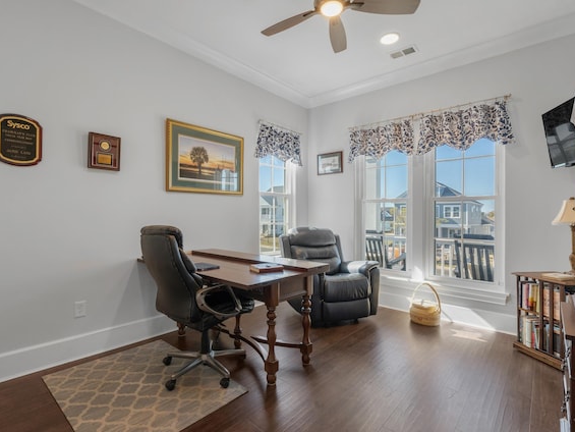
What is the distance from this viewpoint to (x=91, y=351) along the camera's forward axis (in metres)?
2.52

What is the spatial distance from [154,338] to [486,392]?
8.82 feet

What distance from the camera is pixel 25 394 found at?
6.38 ft

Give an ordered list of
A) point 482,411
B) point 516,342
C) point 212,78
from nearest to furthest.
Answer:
point 482,411
point 516,342
point 212,78

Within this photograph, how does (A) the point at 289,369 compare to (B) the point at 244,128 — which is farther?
(B) the point at 244,128

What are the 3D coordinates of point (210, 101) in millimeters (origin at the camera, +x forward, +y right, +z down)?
(3443, -873, -1284)

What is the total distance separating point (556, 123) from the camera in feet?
9.52

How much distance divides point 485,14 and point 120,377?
13.7 ft

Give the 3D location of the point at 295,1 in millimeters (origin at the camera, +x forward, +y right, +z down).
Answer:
(2551, 62, -1760)

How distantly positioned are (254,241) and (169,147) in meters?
1.57

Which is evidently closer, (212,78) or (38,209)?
(38,209)

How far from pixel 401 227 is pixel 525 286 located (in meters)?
1.46

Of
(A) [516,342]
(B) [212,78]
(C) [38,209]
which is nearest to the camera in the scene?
(C) [38,209]

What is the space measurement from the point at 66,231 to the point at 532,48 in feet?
14.8

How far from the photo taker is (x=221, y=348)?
2.65 metres

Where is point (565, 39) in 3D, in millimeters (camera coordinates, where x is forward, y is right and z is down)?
(2936, 2532, -1614)

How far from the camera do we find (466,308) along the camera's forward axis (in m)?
3.44

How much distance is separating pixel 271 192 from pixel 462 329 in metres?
2.73

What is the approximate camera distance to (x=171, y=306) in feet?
6.95

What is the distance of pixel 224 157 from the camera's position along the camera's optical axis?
141 inches

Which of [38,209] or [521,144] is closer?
[38,209]

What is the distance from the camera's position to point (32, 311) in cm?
224

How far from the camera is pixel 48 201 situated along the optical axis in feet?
7.58
